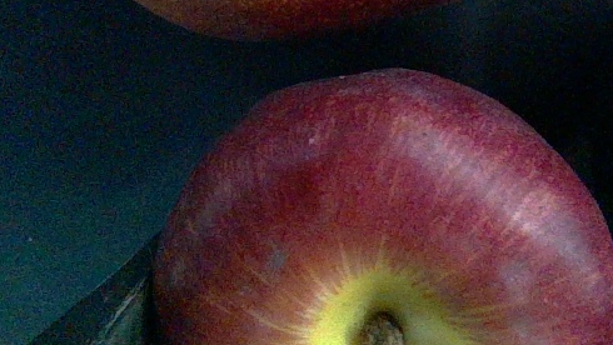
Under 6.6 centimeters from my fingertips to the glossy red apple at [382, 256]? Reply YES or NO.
YES
